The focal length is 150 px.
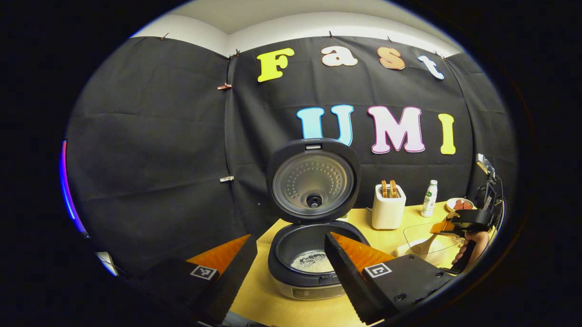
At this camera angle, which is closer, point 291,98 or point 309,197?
point 309,197

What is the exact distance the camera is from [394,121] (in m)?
0.691

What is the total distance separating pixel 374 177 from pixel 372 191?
0.317 feet

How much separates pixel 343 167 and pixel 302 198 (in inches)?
5.83

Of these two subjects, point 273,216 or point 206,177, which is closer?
point 206,177

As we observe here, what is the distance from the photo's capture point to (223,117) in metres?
0.931

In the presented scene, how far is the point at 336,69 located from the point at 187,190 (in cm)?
118.2

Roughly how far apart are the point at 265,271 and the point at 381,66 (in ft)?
4.310

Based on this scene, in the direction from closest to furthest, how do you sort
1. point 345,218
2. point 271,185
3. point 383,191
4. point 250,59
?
point 271,185
point 383,191
point 345,218
point 250,59

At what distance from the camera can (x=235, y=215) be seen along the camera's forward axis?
3.184ft

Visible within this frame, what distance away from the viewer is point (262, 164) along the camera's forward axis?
3.164 feet

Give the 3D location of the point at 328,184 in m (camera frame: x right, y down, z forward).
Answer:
(0.099, 0.062, 0.382)

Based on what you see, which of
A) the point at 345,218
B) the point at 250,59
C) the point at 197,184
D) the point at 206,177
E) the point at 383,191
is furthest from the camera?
the point at 250,59

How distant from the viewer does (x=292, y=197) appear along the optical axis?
0.402 meters

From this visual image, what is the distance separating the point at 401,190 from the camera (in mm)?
533

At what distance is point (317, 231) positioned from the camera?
39.4 centimetres

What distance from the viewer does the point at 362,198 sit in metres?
0.808

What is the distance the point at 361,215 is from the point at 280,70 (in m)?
1.110

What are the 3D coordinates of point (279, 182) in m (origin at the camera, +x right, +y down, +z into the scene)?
(-0.028, 0.055, 0.376)

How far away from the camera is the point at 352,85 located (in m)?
0.742

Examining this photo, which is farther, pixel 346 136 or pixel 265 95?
pixel 265 95

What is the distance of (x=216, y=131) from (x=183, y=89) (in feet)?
1.297

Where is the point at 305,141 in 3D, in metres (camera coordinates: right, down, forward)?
(0.030, -0.052, 0.318)
